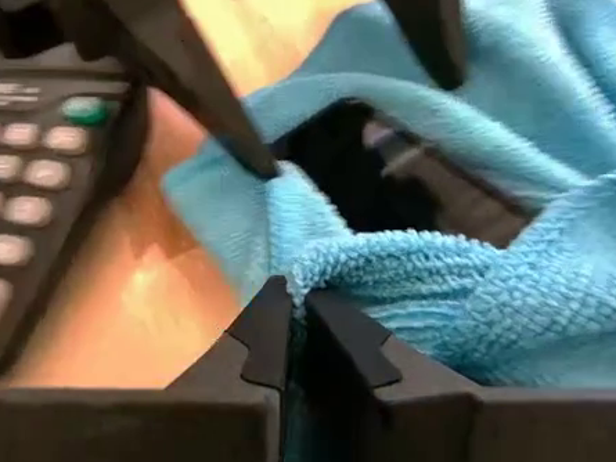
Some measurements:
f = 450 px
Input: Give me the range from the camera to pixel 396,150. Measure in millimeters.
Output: 156 millimeters
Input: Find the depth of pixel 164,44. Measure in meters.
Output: 0.126 meters
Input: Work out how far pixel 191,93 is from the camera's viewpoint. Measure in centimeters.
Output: 13.0 centimeters
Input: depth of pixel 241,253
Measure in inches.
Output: 5.1 inches
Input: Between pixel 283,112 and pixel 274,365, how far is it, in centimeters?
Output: 11.5 centimeters
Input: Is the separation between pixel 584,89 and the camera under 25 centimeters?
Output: yep
